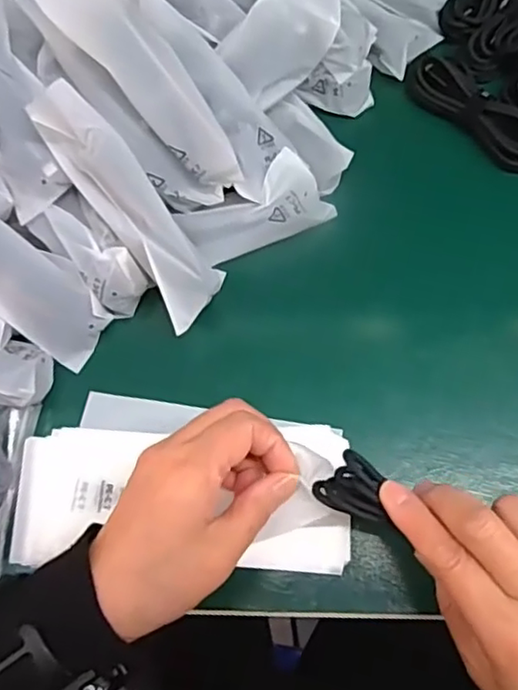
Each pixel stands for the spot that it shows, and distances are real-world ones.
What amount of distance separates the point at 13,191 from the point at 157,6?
13.9 cm

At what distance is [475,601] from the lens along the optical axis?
25.6 cm

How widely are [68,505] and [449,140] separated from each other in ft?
1.14

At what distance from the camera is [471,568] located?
0.26m

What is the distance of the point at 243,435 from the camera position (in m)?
0.30

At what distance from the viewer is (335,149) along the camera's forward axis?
400 mm

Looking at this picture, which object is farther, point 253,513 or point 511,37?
point 511,37

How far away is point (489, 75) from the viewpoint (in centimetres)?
43.1

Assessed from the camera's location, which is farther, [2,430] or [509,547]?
[2,430]

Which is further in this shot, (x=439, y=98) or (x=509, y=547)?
(x=439, y=98)

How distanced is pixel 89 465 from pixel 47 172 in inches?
6.86

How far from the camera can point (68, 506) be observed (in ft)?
1.18

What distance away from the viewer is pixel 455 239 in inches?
16.73

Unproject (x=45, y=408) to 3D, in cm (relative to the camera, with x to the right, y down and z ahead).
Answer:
(-13.4, 4.0, 40.2)

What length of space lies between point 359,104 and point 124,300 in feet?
0.71

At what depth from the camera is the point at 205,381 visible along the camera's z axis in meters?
0.43

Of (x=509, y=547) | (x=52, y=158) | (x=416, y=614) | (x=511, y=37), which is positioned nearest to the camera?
(x=509, y=547)

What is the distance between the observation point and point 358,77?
428 mm

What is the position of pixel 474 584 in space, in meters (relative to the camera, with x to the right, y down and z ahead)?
(0.093, 0.103, 0.258)

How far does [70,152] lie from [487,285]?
281mm

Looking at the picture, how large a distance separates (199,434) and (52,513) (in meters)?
0.12

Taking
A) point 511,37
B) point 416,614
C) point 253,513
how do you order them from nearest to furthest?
point 253,513 → point 416,614 → point 511,37

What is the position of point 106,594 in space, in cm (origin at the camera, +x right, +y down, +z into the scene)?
(-6.5, 10.7, 27.4)
